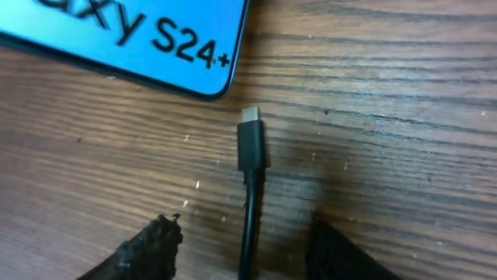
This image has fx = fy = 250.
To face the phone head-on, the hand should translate 1.2 inches left and 2.7 inches up.
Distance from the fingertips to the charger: 0.6 inches.
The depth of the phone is 2.4 inches.
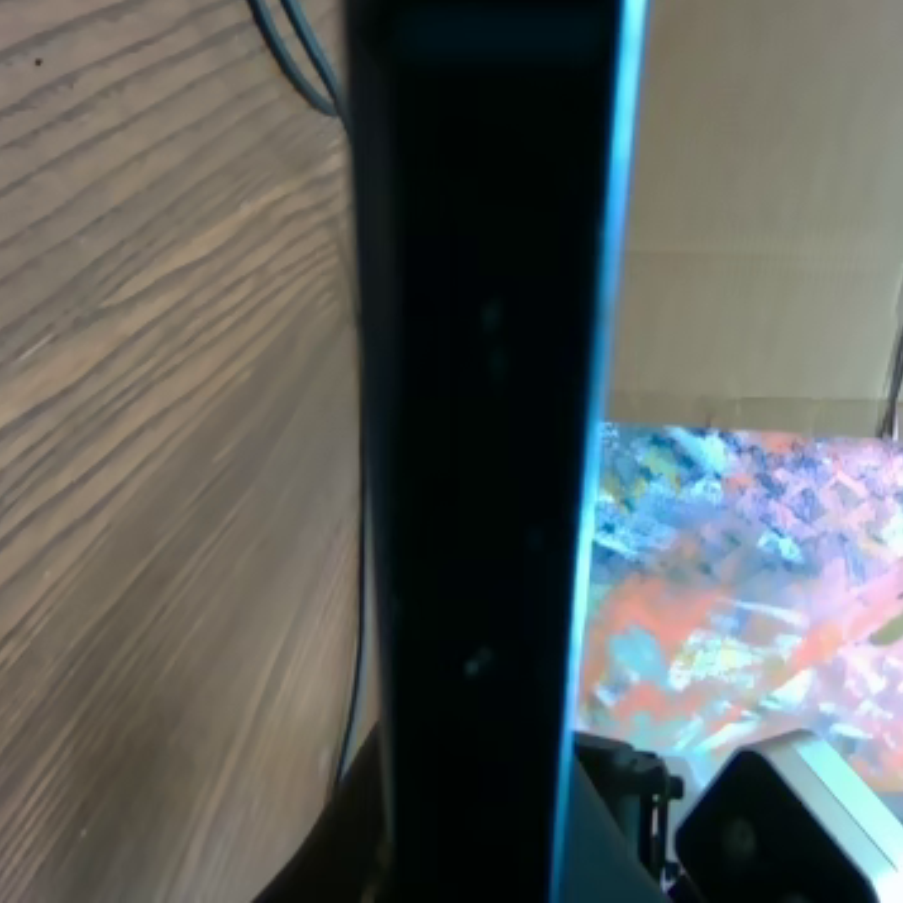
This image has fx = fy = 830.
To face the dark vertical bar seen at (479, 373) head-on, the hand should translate 0.0 inches right and 2.2 inches up.
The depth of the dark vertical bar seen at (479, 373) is 1.8 inches.
